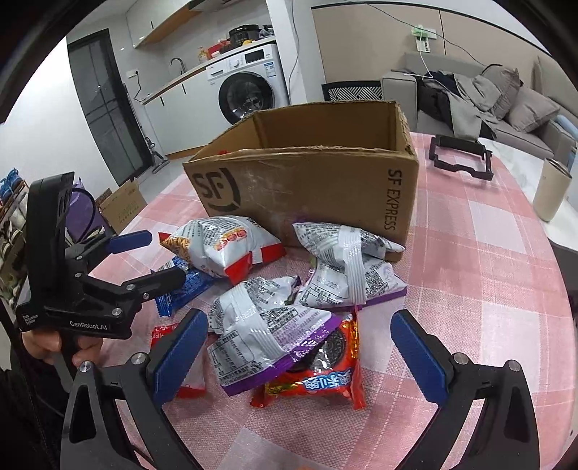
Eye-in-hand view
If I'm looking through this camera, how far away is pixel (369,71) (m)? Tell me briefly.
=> The range from the camera to pixel (369,71) is 1.463 metres.
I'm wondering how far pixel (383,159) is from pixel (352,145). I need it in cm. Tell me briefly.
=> A straight line from pixel (352,145) to pixel (383,159) would be 18.1 centimetres long.
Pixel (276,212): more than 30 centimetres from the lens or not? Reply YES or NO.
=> NO
